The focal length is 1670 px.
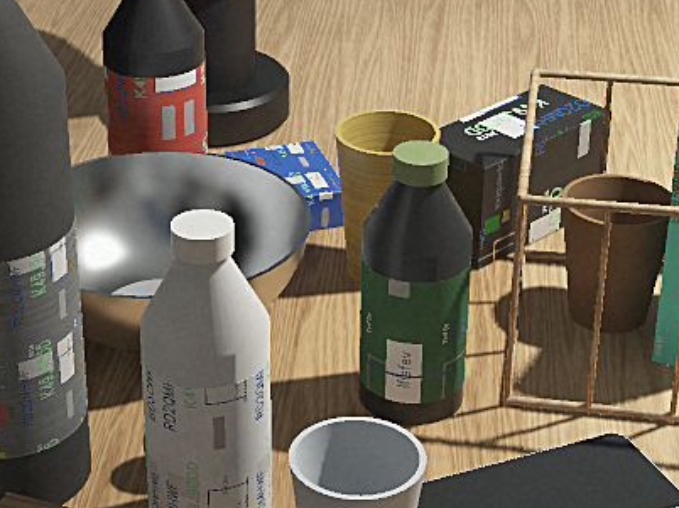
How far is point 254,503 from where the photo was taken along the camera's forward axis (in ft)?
2.760

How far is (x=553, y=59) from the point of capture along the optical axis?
4.645ft

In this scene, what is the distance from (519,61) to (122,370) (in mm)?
554

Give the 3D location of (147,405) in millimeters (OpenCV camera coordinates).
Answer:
(-94, 75, 819)

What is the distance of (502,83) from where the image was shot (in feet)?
4.500

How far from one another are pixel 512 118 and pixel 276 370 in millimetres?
261

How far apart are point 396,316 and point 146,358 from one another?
0.170 m

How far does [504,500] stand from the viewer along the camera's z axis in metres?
0.881

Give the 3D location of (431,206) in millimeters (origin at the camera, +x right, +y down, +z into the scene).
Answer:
(49, -25, 898)

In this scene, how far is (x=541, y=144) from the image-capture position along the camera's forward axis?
3.615 feet

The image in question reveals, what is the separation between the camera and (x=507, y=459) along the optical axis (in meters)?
0.912

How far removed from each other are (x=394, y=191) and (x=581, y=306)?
0.627 feet

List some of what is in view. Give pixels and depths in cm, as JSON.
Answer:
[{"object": "bottle", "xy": [206, 397], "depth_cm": 79.6}]

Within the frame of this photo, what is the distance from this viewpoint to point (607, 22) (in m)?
1.490

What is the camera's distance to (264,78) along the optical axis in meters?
1.289
